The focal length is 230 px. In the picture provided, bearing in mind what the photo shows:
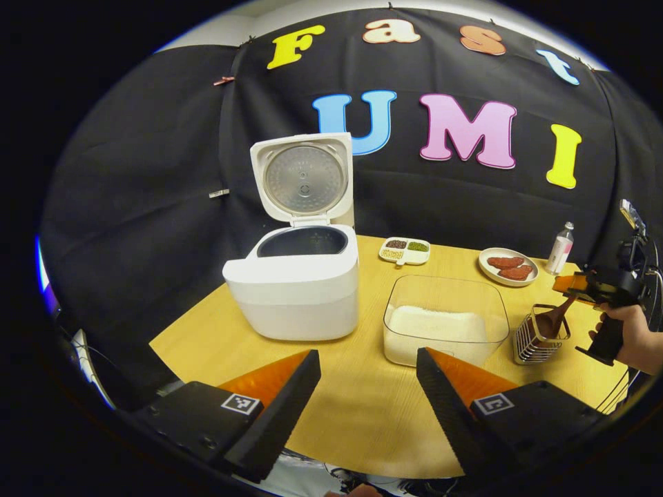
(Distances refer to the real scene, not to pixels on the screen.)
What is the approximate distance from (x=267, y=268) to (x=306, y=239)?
237 mm

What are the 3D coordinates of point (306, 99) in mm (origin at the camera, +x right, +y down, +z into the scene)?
(-135, -696, 711)

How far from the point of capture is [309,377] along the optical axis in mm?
118

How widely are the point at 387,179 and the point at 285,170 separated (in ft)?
1.337

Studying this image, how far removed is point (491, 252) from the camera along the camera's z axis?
572mm

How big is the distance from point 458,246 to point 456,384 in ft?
2.551

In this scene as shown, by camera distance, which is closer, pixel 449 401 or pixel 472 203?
pixel 449 401

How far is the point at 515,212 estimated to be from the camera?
22.47 inches

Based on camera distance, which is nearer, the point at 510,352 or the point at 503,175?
the point at 510,352

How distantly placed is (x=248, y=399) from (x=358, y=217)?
83.3 centimetres

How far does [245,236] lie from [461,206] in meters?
0.971

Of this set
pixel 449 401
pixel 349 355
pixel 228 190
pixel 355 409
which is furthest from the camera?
pixel 228 190

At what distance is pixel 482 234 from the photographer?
0.667m

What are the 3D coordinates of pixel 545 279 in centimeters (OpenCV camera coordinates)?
(63.9, 10.7, 42.5)

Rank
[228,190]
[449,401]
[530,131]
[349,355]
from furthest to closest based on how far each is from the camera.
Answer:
[228,190] → [530,131] → [349,355] → [449,401]

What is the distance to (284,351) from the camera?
1.251 feet

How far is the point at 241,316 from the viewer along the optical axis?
47.9 centimetres

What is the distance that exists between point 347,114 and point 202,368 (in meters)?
0.971

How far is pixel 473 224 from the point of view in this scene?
670 mm

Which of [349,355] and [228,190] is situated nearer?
[349,355]

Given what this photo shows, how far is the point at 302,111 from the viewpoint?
745 millimetres

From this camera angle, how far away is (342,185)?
20.03 inches

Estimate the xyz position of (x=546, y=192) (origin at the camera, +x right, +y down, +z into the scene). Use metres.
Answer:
(0.744, -0.241, 0.472)
